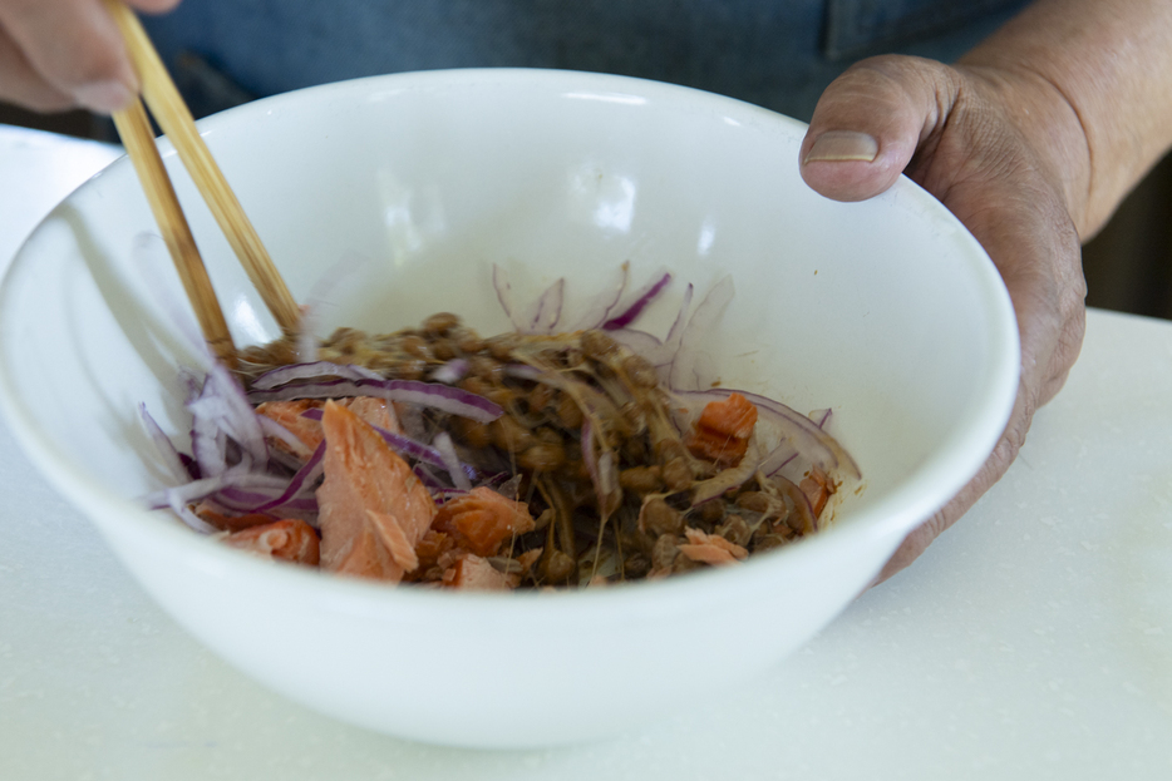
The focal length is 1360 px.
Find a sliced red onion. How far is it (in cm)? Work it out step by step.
Location: (389, 393)
Endpoints: (254, 390), (502, 410)
Size in the image = √((502 - 254)² + (410 - 390)²) = 249 px
Actual size ≈ 5.6 cm
Depth = focal length · actual size / size in the image = 1360 · 5.6 / 249 = 30.6 cm
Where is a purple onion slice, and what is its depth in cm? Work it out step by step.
Location: (313, 374)
Endpoints: (252, 381), (382, 375)
Size in the image = √((382 - 252)² + (381 - 375)²) = 130 px
Actual size ≈ 3.0 cm
Depth = focal length · actual size / size in the image = 1360 · 3.0 / 130 = 31.4 cm
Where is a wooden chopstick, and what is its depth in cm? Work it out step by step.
Location: (175, 228)
Endpoints: (127, 108), (230, 366)
Size in the image = √((230 - 127)² + (366 - 108)²) = 278 px
Actual size ≈ 6.0 cm
Depth = focal length · actual size / size in the image = 1360 · 6.0 / 278 = 29.4 cm
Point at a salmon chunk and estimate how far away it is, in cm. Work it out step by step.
Location: (368, 502)
Endpoints: (341, 405), (389, 581)
Size in the image = √((389 - 341)² + (581 - 405)²) = 182 px
Actual size ≈ 3.7 cm
Depth = focal length · actual size / size in the image = 1360 · 3.7 / 182 = 27.6 cm
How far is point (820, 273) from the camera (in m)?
0.32
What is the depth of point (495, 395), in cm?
31.0
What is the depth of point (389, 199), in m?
0.36
